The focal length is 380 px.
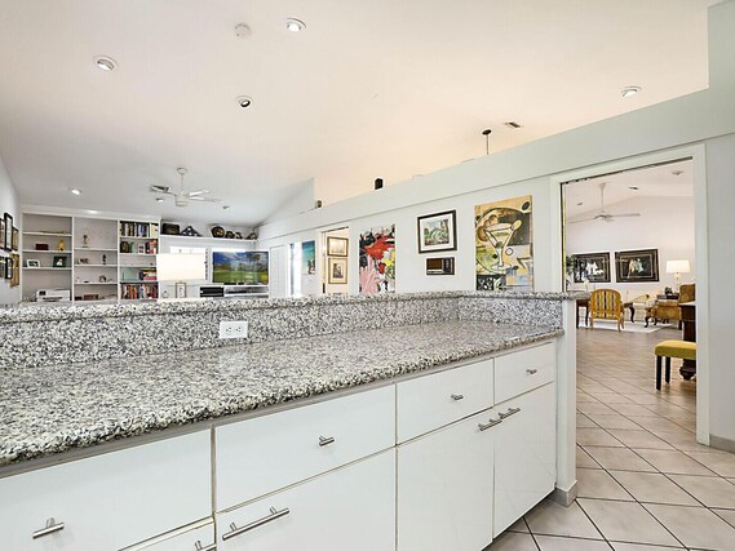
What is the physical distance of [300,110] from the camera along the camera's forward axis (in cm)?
426

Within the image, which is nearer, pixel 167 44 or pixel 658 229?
pixel 167 44

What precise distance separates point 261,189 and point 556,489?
5.85m

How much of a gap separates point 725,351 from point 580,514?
160 centimetres

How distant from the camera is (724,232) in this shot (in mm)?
2567

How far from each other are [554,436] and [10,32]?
14.7 feet

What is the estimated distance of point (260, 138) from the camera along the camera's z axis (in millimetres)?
4767

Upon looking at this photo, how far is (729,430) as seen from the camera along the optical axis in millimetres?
2582

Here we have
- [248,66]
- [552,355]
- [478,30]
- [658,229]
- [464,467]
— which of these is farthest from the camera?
[658,229]

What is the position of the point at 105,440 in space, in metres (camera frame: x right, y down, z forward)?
(-0.45, 0.28, 0.63)

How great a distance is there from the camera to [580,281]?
1011 cm

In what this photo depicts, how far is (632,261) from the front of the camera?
9274 millimetres

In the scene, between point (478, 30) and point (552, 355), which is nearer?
point (552, 355)

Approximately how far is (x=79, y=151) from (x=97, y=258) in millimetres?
3117

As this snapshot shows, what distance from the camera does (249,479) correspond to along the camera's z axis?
82 centimetres

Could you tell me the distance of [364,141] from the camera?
5.10 m

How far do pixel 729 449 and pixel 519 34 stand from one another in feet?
10.4

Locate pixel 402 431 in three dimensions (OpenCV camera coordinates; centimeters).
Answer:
(10, 47, 115)

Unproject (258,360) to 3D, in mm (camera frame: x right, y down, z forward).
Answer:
(-333, 259, 1149)

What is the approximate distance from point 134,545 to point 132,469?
14cm

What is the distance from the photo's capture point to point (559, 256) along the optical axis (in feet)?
11.6

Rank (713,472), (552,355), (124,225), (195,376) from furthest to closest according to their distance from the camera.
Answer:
(124,225), (713,472), (552,355), (195,376)

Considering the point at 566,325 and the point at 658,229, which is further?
the point at 658,229
